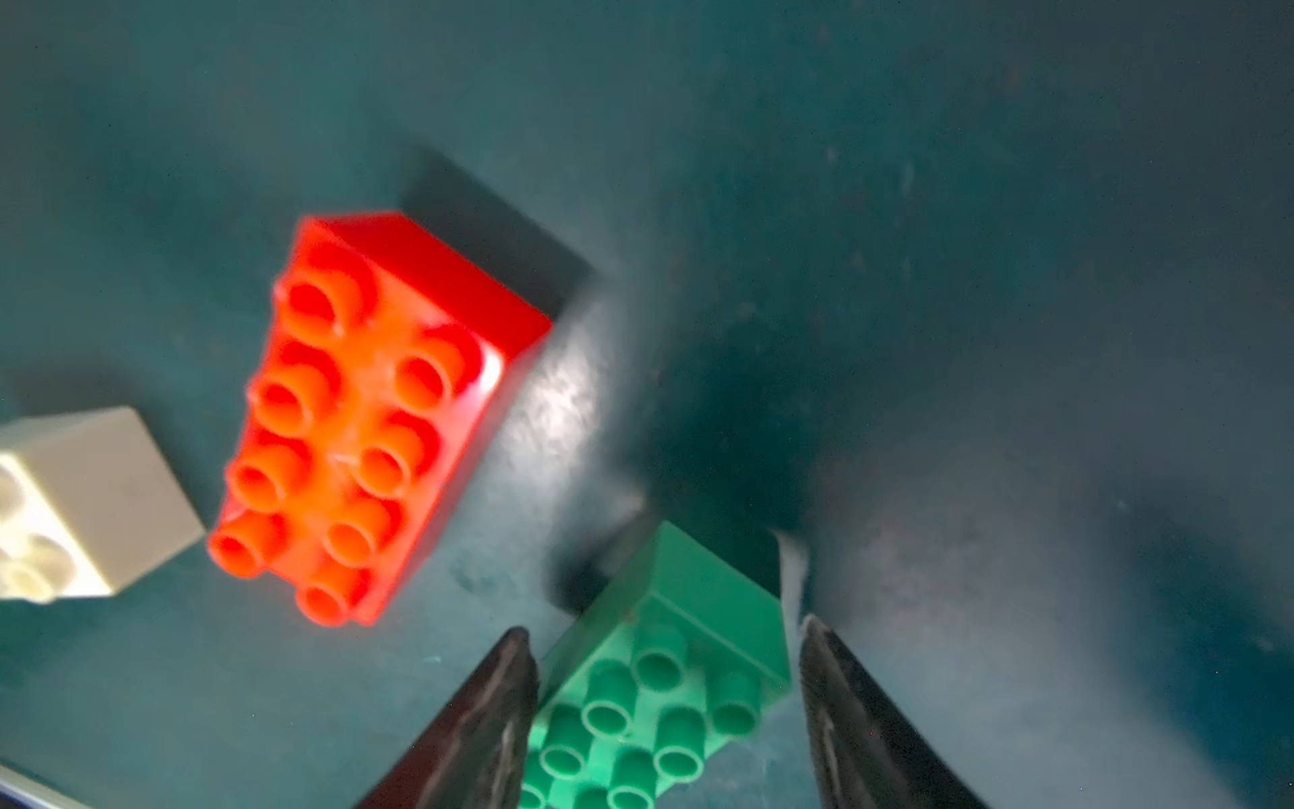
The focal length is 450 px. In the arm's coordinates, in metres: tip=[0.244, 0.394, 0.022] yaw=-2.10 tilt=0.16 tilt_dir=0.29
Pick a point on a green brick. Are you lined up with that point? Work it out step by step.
Green brick: pixel (667, 672)
Spot straight below the gripper: (654, 658)
Error right in the picture ≈ 0.004 m
Error up in the picture ≈ 0.011 m, after correcting for the viewing angle (in raw pixels, the point is below the landing spot)
Picture right, in the arm's axes = (cos(yaw), sin(yaw)) = (cos(-2.10), sin(-2.10)) = (-0.505, -0.863)
Picture up, in the arm's axes = (-sin(yaw), cos(yaw)) = (0.863, -0.505)
Move = error right × picture right + error up × picture up = 0.004 × (-0.505, -0.863) + 0.011 × (0.863, -0.505) = (0.007, -0.009) m
Goal = tip + move = (0.244, 0.394) + (0.007, -0.009) = (0.251, 0.385) m
Distance to move = √(0.007² + (-0.009)²) = 0.011 m
Lined up (within 0.02 m)? 0.011 < 0.02, so yes
